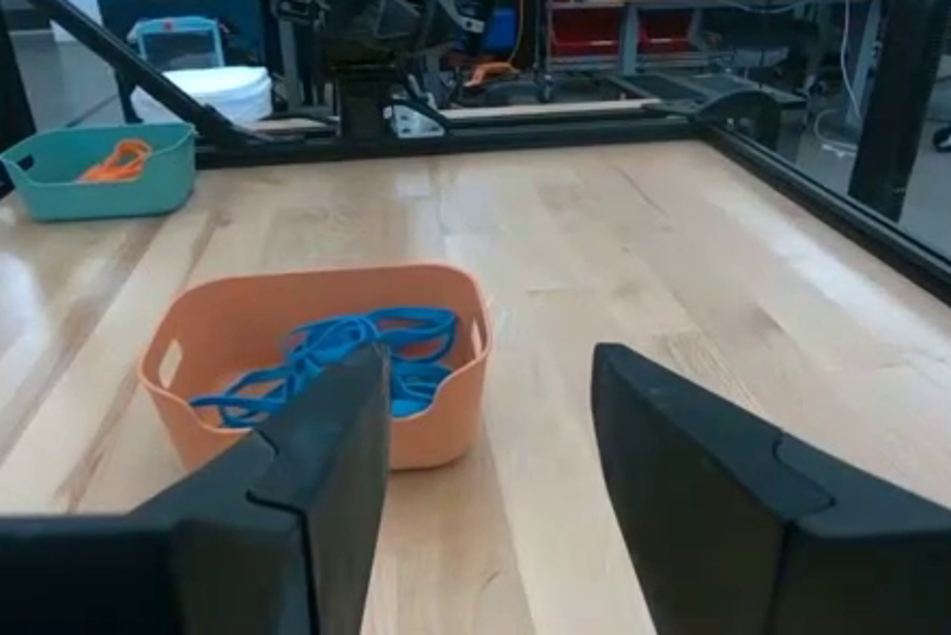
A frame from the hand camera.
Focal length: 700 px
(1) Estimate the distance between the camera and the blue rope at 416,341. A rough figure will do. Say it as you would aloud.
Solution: Three hundred fifty-two millimetres
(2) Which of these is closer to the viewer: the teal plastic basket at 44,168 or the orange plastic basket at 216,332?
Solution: The orange plastic basket
